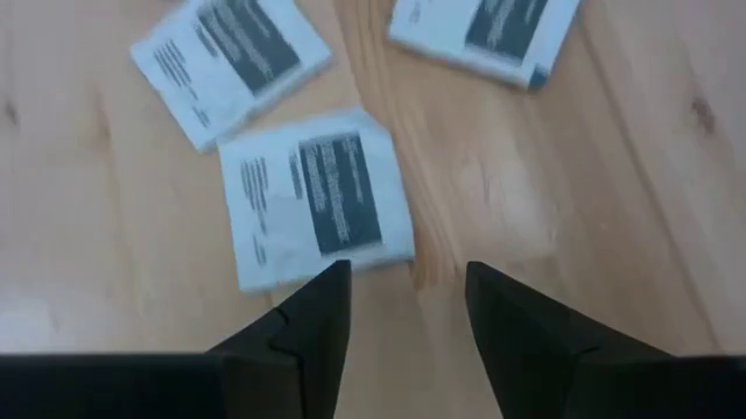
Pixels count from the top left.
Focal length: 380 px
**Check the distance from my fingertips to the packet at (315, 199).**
Roughly 39mm.

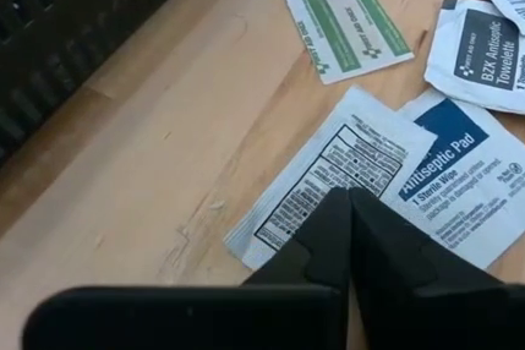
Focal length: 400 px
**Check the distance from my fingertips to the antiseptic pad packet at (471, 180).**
Roughly 38mm.

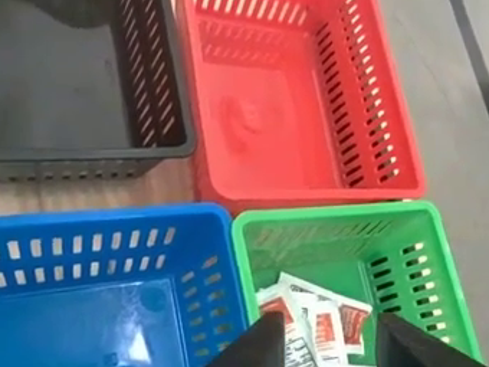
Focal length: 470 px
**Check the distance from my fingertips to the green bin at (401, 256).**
Roughly 154mm.

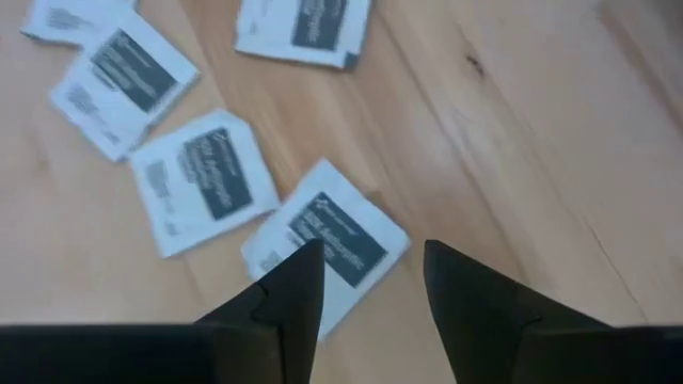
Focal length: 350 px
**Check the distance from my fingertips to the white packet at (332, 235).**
Roughly 35mm.

